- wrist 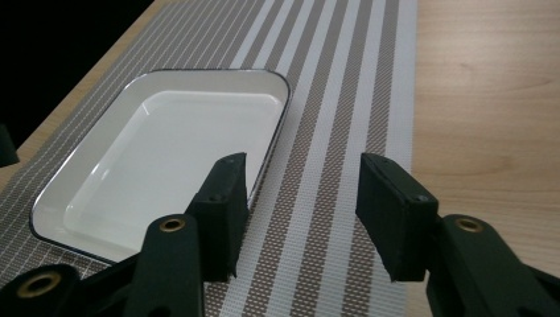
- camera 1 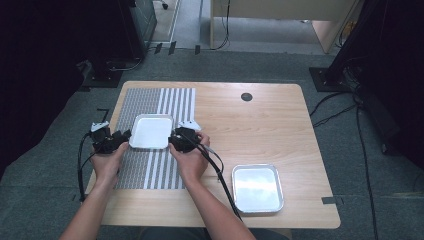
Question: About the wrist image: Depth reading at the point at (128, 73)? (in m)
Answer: 0.294 m

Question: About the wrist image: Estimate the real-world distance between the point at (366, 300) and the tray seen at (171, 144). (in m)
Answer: 0.166 m

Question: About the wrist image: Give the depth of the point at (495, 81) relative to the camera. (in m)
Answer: 0.178 m

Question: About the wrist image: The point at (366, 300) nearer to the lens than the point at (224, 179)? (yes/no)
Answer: no

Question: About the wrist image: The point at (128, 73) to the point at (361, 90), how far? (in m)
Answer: 0.235 m

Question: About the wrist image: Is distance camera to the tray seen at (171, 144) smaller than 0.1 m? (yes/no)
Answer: no

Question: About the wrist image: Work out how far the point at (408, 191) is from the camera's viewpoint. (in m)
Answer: 0.074 m

